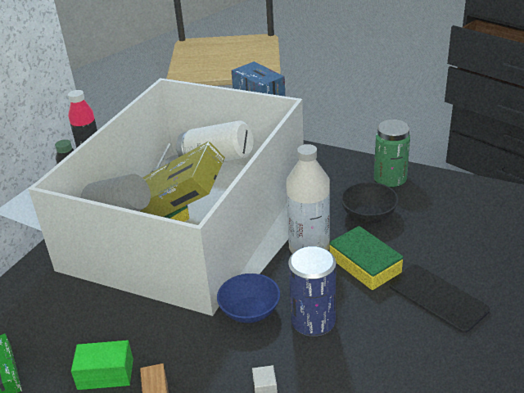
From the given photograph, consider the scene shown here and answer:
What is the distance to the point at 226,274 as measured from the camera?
103.8cm

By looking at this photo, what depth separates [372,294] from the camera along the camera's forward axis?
1.038m

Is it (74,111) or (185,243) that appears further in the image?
(74,111)

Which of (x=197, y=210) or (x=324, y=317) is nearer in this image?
(x=324, y=317)

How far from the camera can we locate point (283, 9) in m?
4.354

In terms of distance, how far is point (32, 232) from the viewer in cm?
164.9

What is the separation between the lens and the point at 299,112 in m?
1.211

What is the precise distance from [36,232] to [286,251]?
80.4 centimetres

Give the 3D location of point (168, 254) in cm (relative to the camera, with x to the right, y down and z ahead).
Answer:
(-13.8, 8.5, 97.9)

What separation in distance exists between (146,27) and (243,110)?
296.0 cm

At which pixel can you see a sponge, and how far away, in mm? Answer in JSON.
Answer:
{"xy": [366, 257], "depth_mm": 1056}

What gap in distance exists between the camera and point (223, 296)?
3.346ft

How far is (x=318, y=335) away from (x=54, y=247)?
0.453 metres

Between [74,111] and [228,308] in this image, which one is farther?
[74,111]

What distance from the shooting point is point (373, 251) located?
1.066 meters

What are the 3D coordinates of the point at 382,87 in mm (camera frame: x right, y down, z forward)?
(613, -555, 3384)

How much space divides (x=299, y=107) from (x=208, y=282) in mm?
393

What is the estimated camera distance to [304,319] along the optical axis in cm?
95.4
